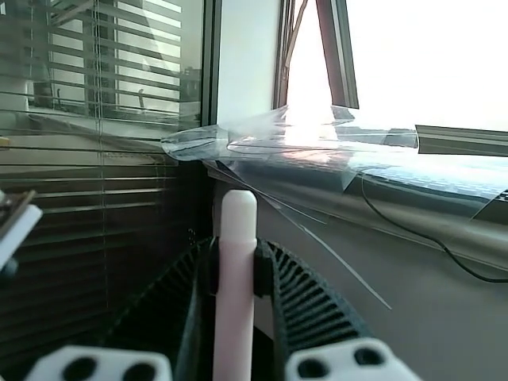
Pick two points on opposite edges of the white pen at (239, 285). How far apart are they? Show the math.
Actual size ≈ 1.2 cm
Edges: (219, 285), (253, 286)
Size in pixels = √((253 - 219)² + (286 - 285)²) = 34 px
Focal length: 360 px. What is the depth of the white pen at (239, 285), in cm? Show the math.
Distance = focal length · actual size / size in pixels = 360 · 1.2 / 34 = 12.7 cm
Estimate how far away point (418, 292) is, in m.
0.353
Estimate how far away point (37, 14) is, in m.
0.430
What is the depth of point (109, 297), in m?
0.552
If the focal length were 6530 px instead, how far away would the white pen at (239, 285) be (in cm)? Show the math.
Distance = focal length · actual size / size in pixels = 6530 · 1.2 / 34 = 230.5 cm
